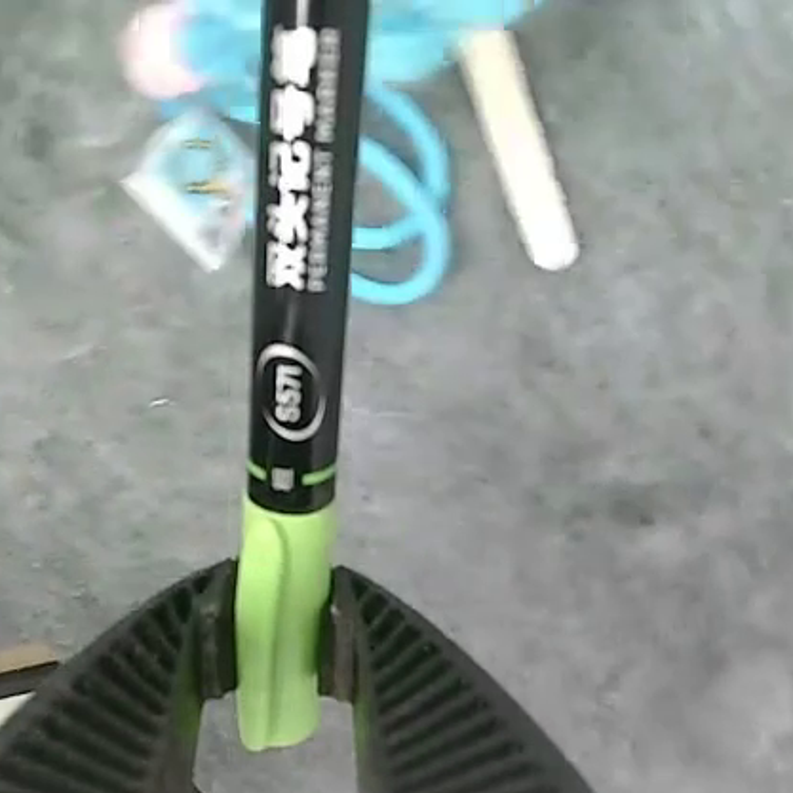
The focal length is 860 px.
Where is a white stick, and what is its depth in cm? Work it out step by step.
Position in the image: (493, 65)
Opposite edges: (495, 158), (545, 141)
Size in the image = √((545 - 495)² + (158 - 141)²) = 53 px
True size ≈ 1.3 cm
Distance = focal length · true size / size in the image = 860 · 1.3 / 53 = 21.1 cm
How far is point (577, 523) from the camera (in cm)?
24.8
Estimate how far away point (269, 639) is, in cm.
12.6
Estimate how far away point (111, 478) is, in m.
0.23
